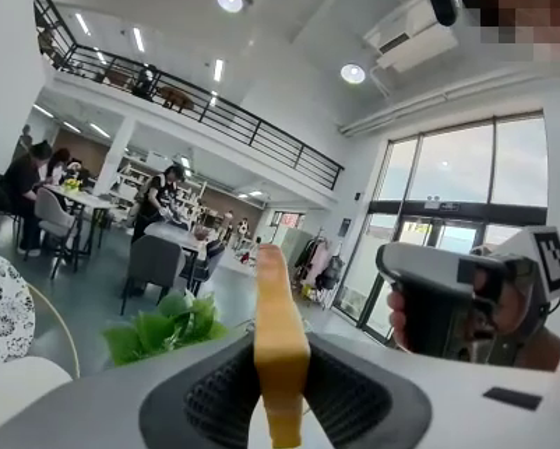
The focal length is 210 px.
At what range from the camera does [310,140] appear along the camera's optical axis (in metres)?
5.360

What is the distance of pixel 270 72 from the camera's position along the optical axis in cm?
475.9

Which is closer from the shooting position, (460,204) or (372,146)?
(460,204)

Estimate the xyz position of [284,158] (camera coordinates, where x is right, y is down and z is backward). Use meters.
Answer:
(0.109, -1.643, -5.144)

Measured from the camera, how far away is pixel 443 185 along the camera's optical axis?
128.23 inches

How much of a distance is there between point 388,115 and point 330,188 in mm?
2336

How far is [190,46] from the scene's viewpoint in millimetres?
4765

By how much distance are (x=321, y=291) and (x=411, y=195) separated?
2.700 m

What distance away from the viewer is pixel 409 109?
3.799 m

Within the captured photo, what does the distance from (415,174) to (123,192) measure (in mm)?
6091

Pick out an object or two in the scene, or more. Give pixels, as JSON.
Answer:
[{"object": "bread", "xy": [278, 337]}]

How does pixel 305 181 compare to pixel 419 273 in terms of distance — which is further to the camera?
pixel 305 181

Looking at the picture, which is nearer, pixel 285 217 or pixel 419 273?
pixel 419 273

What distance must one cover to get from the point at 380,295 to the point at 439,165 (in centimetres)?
273.2

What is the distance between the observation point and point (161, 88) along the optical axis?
3961 millimetres

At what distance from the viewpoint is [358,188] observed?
4905 mm

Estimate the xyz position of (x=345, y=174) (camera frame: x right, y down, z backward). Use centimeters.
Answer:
(177.5, -136.6, -551.8)

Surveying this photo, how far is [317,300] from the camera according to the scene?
14.289ft
